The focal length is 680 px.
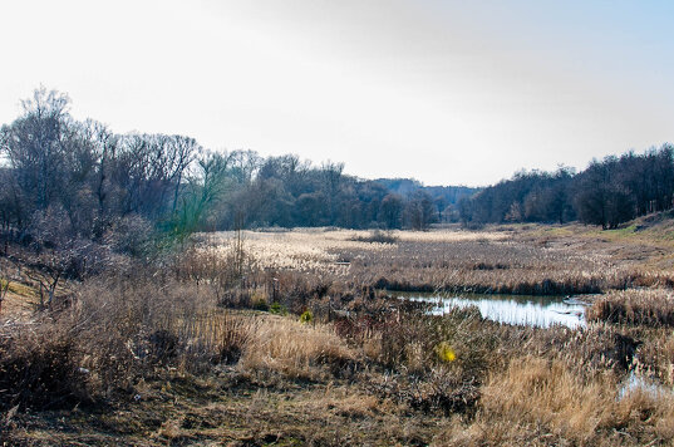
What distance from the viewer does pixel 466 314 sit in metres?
21.3

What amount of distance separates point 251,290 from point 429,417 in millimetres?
11617

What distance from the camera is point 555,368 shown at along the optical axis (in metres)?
12.9

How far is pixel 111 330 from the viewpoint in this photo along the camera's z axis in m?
10.4

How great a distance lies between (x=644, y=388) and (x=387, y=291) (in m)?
16.7

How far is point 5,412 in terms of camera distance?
7.68m

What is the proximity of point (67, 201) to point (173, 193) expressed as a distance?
24.6 metres

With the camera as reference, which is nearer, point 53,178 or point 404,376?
point 404,376

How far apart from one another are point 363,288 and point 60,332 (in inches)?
740

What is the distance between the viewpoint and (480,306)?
26.4m

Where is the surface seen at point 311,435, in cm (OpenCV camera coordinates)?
(-34, 259, 865)

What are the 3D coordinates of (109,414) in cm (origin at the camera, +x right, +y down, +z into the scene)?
(-285, 236, 850)

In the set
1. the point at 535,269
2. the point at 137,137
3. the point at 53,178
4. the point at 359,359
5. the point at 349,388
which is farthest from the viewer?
the point at 137,137

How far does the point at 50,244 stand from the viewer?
24.8 metres

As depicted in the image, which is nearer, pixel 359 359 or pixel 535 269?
pixel 359 359

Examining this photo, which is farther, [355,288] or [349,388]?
[355,288]

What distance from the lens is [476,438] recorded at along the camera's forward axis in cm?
897

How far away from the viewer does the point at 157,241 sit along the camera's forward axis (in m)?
24.5

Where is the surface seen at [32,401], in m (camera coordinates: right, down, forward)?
(-3.76, 2.16, 8.30)

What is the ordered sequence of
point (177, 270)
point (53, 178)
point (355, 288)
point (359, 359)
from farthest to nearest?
point (53, 178) → point (355, 288) → point (177, 270) → point (359, 359)

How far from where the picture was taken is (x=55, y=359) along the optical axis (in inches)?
343

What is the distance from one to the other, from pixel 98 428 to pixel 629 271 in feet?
107

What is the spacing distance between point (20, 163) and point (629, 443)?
157 feet
